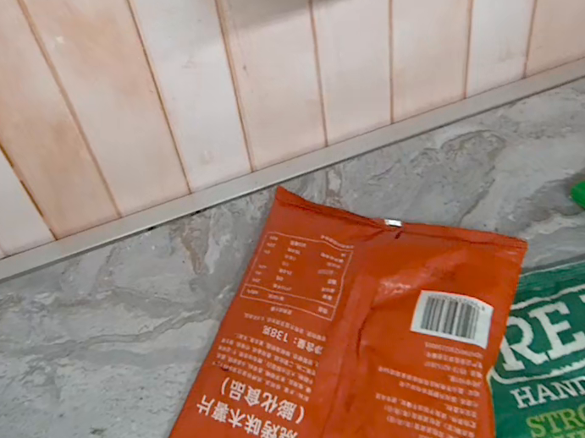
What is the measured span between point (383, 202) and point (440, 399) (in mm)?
160

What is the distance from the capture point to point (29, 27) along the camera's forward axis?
38.3 cm

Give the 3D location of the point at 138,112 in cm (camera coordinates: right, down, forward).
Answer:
(-12.9, -8.3, 45.7)

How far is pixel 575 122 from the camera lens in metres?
0.501

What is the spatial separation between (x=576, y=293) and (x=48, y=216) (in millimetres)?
423

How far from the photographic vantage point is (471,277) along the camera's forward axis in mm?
403

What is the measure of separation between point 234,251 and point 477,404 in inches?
8.08

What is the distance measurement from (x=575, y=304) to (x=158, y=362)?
0.288 metres

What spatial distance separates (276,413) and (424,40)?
1.042 feet

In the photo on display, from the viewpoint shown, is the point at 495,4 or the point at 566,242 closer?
the point at 566,242

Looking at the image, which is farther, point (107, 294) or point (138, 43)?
point (107, 294)

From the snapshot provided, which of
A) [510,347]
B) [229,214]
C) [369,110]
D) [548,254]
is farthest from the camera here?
[369,110]

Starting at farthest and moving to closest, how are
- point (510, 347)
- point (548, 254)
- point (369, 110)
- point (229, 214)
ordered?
point (369, 110), point (229, 214), point (548, 254), point (510, 347)

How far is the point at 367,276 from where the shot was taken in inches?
16.19

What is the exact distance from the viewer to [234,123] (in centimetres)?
49.5

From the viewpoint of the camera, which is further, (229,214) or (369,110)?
(369,110)

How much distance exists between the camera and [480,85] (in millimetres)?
555

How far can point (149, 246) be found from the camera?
47.7cm

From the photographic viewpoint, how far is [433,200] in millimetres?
472

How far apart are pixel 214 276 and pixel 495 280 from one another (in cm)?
20.5

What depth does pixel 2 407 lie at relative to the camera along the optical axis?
0.409 m

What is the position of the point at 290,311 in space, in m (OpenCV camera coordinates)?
(-0.003, 0.060, 0.409)

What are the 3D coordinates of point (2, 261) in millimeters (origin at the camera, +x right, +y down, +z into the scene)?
(-264, 36, 498)
